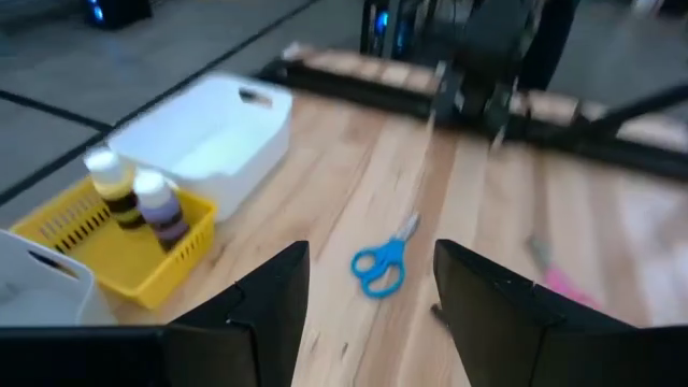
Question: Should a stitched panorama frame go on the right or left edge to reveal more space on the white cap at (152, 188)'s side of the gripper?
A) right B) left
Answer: B

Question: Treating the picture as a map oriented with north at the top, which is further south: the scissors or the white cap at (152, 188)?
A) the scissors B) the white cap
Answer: A

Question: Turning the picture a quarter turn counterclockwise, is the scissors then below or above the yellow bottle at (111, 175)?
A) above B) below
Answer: A

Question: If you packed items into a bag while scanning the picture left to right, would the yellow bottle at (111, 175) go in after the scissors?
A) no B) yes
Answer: A

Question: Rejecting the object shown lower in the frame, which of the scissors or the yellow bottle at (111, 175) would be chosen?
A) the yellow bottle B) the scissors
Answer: A

